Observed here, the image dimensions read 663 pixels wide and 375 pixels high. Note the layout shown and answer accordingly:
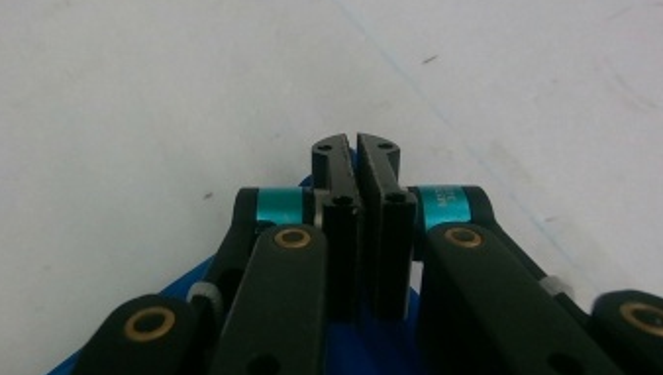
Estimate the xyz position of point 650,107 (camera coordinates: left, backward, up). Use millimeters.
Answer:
(-104, -143, 26)

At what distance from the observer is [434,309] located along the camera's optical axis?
7.7 centimetres

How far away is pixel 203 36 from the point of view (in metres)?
0.148

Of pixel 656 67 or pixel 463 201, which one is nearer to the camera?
pixel 463 201

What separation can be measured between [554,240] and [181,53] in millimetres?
133

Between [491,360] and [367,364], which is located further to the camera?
[367,364]

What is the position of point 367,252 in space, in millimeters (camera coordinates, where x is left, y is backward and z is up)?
(-8, -93, -14)

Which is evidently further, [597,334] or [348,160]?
[348,160]

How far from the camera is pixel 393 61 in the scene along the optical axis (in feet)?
0.482

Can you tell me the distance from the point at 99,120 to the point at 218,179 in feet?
0.153

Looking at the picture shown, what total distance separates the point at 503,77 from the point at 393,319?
0.096 metres

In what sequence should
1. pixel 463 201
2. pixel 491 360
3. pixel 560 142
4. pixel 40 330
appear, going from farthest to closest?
1. pixel 560 142
2. pixel 40 330
3. pixel 463 201
4. pixel 491 360

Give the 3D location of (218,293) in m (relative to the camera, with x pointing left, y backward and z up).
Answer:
(0.019, -0.070, -0.018)

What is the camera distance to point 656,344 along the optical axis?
0.191 ft

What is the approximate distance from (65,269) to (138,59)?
0.074 metres

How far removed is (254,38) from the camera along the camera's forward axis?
14.9cm

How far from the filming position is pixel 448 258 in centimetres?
7.3

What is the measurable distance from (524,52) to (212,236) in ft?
0.401

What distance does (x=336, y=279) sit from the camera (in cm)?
8.8

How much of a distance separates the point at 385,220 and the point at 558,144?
0.083 m

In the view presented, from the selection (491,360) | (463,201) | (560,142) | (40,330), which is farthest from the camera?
(560,142)

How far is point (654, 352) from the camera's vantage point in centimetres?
5.7

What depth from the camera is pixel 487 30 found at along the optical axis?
15.4 centimetres
